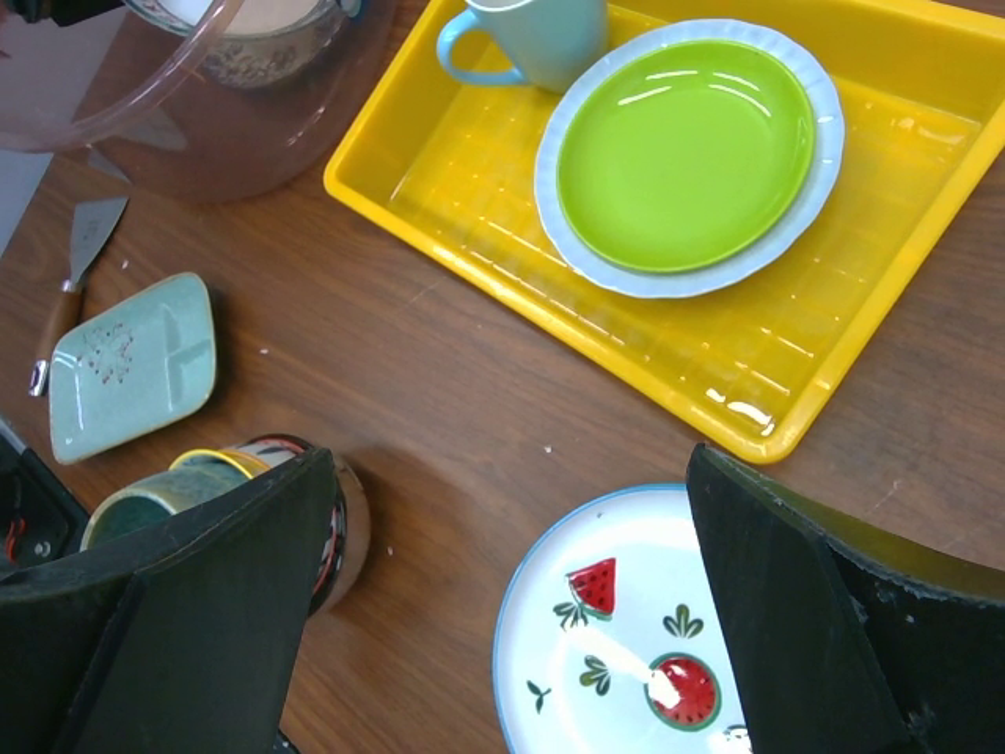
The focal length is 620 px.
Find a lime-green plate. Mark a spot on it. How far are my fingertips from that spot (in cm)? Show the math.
Where the fingertips would meet: pixel (509, 461), depth: about 14.9 cm
Lime-green plate: pixel (685, 156), depth: about 37.5 cm
Forward = object depth - fingertip depth = 37.5 - 14.9 = 22.6 cm
Right of the fingertips: about 10.5 cm
Down from the fingertips: about -15.8 cm
Straight-line distance = sqrt(forward^2 + right^2 + down^2) = sqrt(22.6^2 + 10.5^2 + (-15.8)^2) = 29.5 cm
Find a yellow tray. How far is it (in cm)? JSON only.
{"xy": [745, 360], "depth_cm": 37.0}
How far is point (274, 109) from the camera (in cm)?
48.9
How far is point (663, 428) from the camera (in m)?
0.386
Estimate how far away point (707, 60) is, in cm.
37.5
